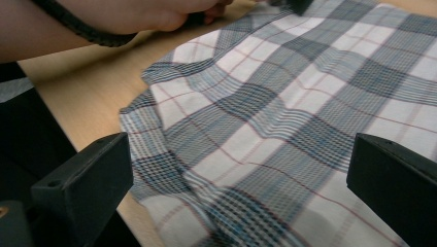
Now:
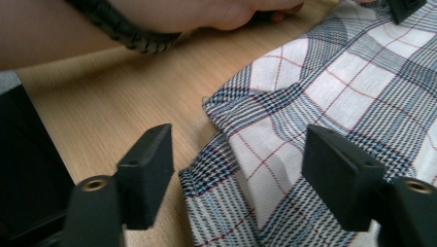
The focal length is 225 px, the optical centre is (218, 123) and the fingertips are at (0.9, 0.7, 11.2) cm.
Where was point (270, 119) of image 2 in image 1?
[185, 79]
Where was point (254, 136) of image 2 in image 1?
[170, 87]
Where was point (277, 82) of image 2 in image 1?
[194, 58]
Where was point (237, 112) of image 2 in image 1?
[160, 75]
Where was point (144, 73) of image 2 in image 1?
[110, 65]
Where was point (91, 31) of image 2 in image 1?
[63, 30]
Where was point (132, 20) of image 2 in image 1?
[88, 24]
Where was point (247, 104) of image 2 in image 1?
[169, 70]
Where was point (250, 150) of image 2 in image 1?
[165, 93]
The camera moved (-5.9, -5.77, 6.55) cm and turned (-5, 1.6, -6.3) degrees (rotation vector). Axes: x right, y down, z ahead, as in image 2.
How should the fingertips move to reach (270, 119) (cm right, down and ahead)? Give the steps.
In image 1: (185, 79)
Lens distortion: small
Corrected for the turn = (185, 79) rotated by (5, -1.6, 6.3) degrees = (184, 54)
Shift in x = 184 - 270 = -86 px
Pixels from centre = 184 - 218 = -34 px
Depth = (focal length * move right - pixels from centre * move ahead) / shift = (225 * (-5.9) - (-34) * 6.55) / (-86) = (-1327.5 - (-222.7)) / (-86) = -1104.8 / (-86) = 12.8 cm
Right of the camera = (x - centre x) * depth / focal length = (270 - 218) * 12.8 / 225 = 3.0 cm
Down from the camera = (y - centre y) * depth / focal length = (119 - 123) * 12.8 / 225 = -0.2 cm
Offset = (right, down, depth) - fingertips = (3.0, -0.2, 12.8) - (0.9, 0.7, 11.2) = (2.1, -0.9, 1.6) cm
Between the fingers? no
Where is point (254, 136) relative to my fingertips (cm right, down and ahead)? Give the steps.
In image 1: (170, 87)
Lens distortion: small
Corrected for the turn = (170, 87) rotated by (5, -1.6, 6.3) degrees = (168, 61)
Shift in x = 168 - 254 = -86 px
Pixels from centre = 168 - 218 = -50 px
Depth = (focal length * move right - pixels from centre * move ahead) / shift = (225 * (-5.9) - (-50) * 6.55) / (-86) = (-1327.5 - (-327.5)) / (-86) = -1000 / (-86) = 11.6 cm
Right of the camera = (x - centre x) * depth / focal length = (254 - 218) * 11.6 / 225 = 1.9 cm
Down from the camera = (y - centre y) * depth / focal length = (136 - 123) * 11.6 / 225 = 0.7 cm
Offset = (right, down, depth) - fingertips = (1.9, 0.7, 11.6) - (0.9, 0.7, 11.2) = (1.0, 0.0, 0.4) cm
Between the fingers? yes
